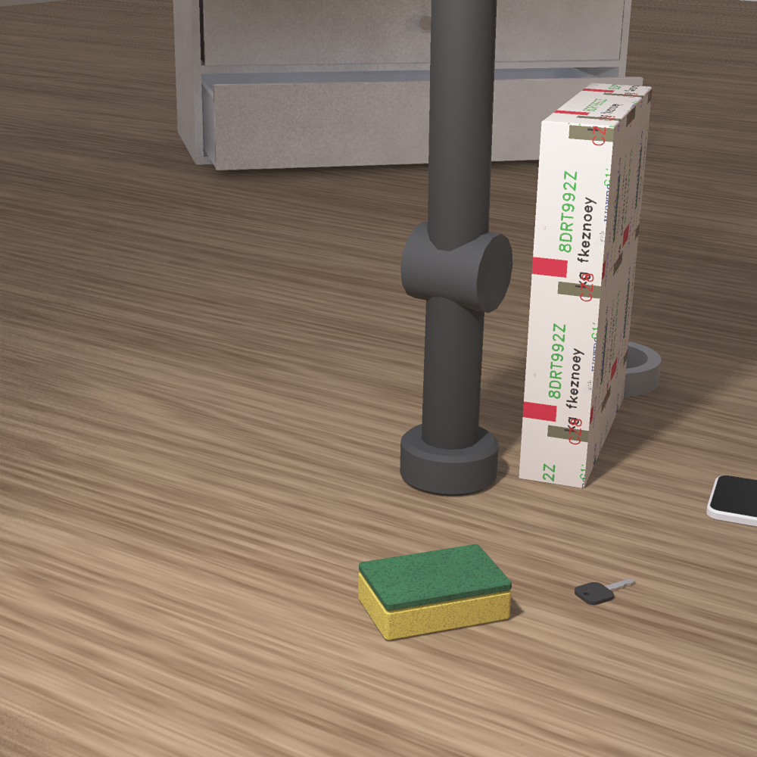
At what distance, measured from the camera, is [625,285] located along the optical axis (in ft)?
3.774

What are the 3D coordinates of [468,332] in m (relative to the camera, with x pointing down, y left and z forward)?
(-0.035, -0.070, 1.015)

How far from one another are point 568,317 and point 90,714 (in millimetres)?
471

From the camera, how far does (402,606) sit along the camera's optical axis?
2.763 feet

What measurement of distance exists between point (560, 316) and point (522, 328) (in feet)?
1.363

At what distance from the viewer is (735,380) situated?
4.274 ft

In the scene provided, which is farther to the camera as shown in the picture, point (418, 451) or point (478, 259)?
point (418, 451)

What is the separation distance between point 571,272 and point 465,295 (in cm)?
8.7

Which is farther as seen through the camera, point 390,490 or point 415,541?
point 390,490

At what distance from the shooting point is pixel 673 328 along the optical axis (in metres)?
1.447

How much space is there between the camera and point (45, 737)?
2.457 ft

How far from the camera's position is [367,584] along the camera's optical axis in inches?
34.44

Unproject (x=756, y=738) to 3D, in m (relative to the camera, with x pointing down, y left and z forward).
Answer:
(0.208, -0.219, 0.761)

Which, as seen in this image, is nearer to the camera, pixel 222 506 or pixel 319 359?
pixel 222 506

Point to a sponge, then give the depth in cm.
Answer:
(434, 591), 85.3 cm

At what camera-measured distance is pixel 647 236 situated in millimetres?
1816

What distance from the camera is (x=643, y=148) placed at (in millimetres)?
1144

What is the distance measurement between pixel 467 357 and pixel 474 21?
25.4cm
